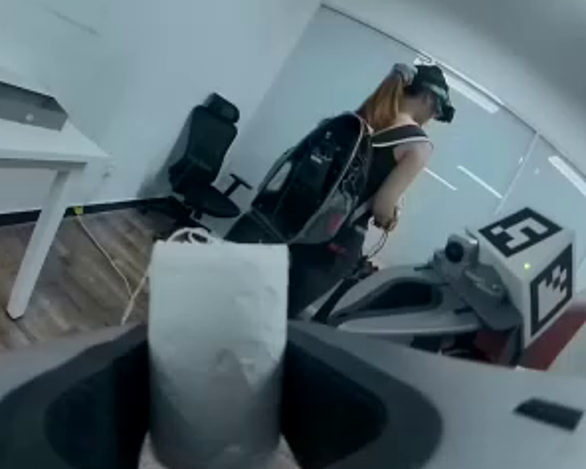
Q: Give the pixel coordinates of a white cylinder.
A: (216, 349)
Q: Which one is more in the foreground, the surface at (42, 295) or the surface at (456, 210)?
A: Looks like the surface at (42, 295).
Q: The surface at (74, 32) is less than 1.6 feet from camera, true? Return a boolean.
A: False
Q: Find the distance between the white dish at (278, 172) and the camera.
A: I'd need a view that shows the white dish, and this one doesn't.
